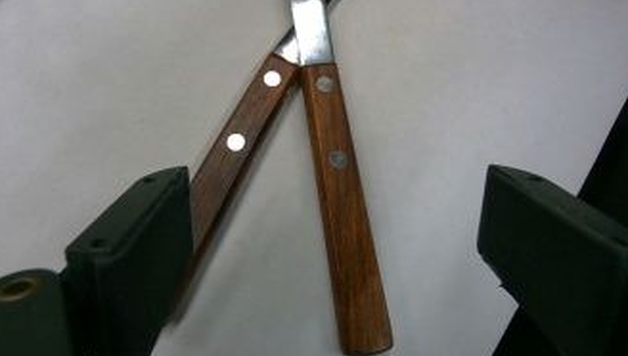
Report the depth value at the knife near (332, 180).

The knife near (332, 180) sits about 13.8 centimetres away.

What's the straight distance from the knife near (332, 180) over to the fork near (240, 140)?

3.3 centimetres

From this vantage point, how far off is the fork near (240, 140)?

The camera is 13.9 centimetres from the fork near (240, 140).

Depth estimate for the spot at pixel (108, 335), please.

Approximately 6.5 centimetres.

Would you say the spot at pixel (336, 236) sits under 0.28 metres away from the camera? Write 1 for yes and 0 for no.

1

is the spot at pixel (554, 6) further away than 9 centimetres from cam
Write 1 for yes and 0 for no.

1

